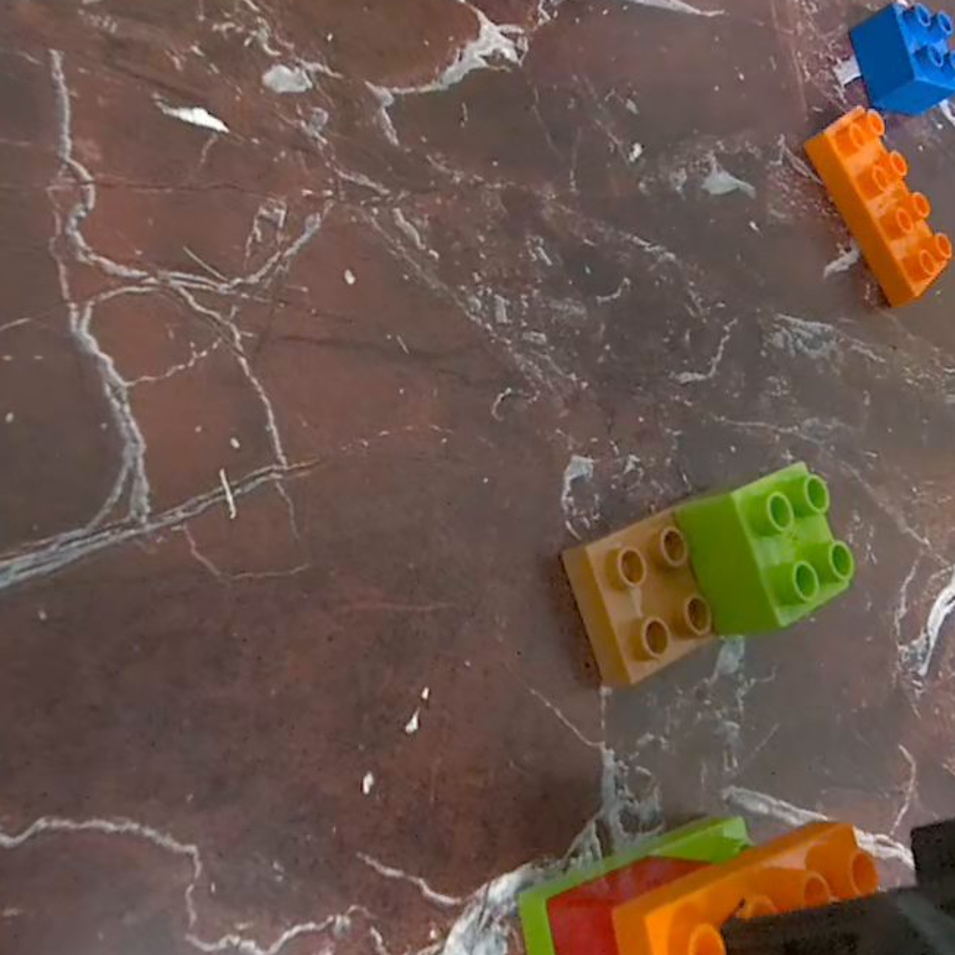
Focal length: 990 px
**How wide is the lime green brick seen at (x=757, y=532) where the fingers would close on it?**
0.036 m

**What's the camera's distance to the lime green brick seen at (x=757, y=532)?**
0.235 m

